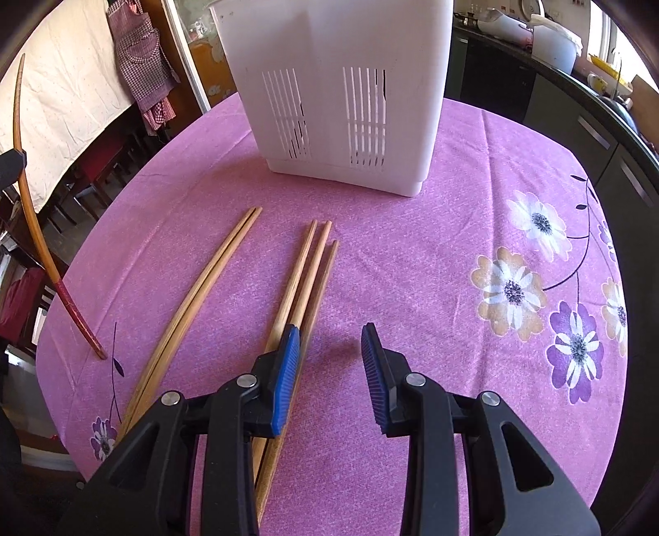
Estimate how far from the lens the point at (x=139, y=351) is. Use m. 0.137 meters
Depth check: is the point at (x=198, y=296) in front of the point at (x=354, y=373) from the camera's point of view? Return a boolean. False
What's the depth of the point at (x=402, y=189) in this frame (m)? 0.170 meters
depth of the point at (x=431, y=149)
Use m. 0.136 meters
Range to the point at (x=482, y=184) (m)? 0.178 meters
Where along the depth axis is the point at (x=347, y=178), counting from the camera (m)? 0.181 meters
